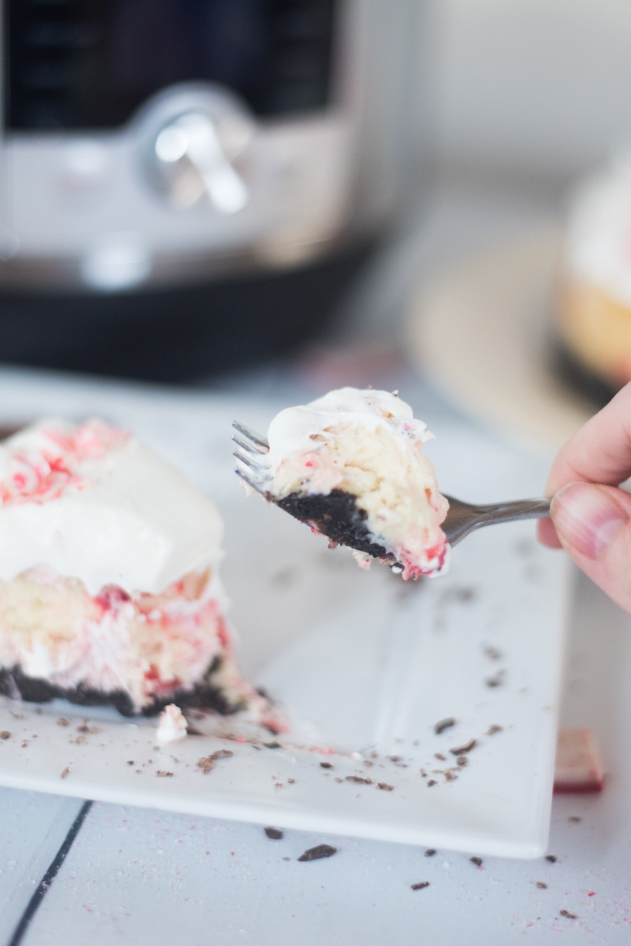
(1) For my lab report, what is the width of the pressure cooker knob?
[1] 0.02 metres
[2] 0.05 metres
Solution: 2
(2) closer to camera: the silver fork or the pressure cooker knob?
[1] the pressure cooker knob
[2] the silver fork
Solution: 2
